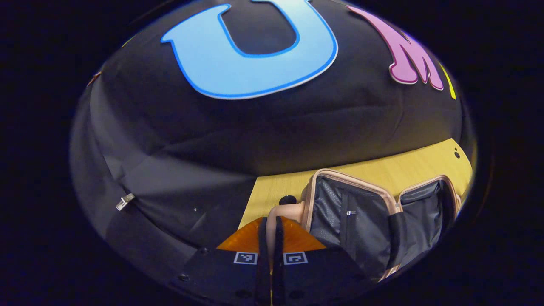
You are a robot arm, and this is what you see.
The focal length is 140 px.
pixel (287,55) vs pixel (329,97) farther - Pixel (329,97).
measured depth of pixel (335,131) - 29 cm.
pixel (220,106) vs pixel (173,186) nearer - Pixel (220,106).
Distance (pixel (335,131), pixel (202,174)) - 41 cm.
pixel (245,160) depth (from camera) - 37 cm.
